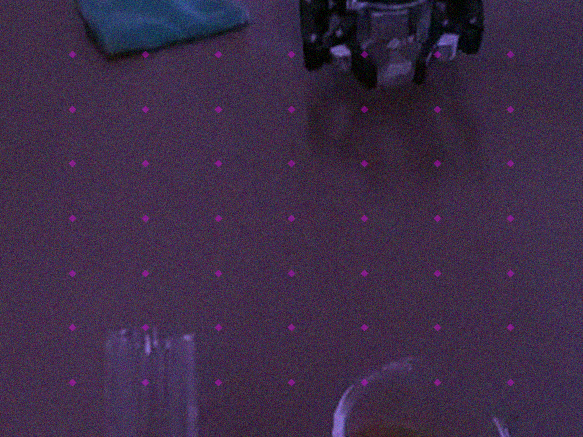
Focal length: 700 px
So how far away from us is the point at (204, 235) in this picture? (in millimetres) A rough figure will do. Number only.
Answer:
504
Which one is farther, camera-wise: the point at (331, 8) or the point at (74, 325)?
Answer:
point at (331, 8)
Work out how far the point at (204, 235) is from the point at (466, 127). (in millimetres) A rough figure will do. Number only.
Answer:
251
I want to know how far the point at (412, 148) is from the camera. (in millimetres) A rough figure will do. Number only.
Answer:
593
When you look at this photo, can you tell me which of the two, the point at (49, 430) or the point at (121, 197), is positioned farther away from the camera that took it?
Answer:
point at (121, 197)
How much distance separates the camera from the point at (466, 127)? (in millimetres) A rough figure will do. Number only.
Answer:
618
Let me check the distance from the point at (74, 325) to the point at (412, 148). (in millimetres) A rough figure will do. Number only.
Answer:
308
